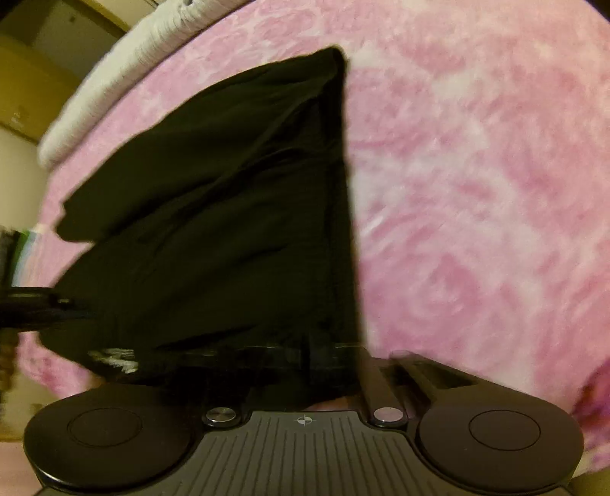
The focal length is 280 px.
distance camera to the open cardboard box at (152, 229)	Open cardboard box not found
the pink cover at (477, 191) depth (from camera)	15.2 cm
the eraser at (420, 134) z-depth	No eraser in this image
